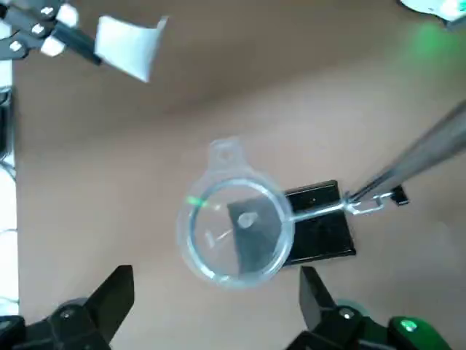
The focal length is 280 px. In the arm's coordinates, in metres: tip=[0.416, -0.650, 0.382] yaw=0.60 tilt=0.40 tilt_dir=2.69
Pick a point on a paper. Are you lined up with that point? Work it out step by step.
Paper: pixel (127, 45)
Spot straight below the gripper: (241, 263)
Gap right in the image: about -0.145 m
Gap up in the image: about 0.243 m
Image right, in the arm's axes = (cos(yaw), sin(yaw)) = (cos(0.60), sin(0.60)) = (0.825, 0.565)
Image up, in the arm's axes = (-sin(yaw), cos(yaw)) = (-0.565, 0.825)
Move = gap right * image right + gap up * image up = -0.145 * (0.825, 0.565) + 0.243 * (-0.565, 0.825) = (-0.257, 0.119) m
Goal = tip + move = (0.416, -0.650) + (-0.257, 0.119) = (0.159, -0.531) m
Length of the move = sqrt((-0.257)^2 + 0.119^2) = 0.283 m
Lined up (within 0.02 m)? 0.283 >= 0.02, so no
